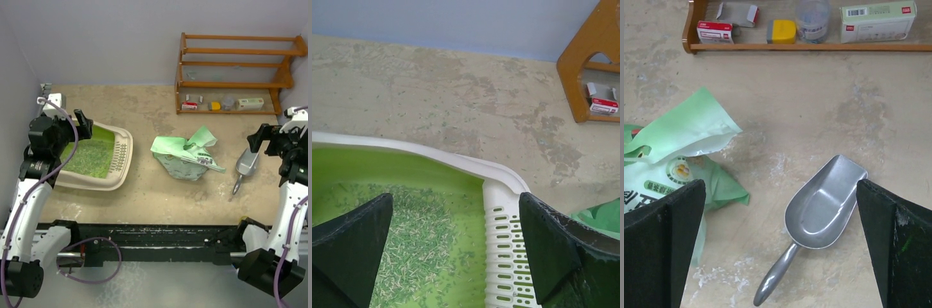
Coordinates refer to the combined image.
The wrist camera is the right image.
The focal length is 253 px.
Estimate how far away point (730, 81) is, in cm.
47.0
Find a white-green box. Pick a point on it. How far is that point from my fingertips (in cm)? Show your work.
Where the fingertips would meet: at (780, 184), depth: about 15.0 cm
White-green box: at (877, 19), depth: about 39.7 cm
Ahead = object depth - fingertip depth = 39.7 - 15.0 = 24.7 cm
Right of the fingertips: about 15.2 cm
Down from the fingertips: about -23.5 cm
Total distance = sqrt(ahead^2 + right^2 + down^2) = sqrt(24.7^2 + 15.2^2 + (-23.5)^2) = 37.3 cm
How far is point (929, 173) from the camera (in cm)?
37.4
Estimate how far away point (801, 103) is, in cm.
43.6
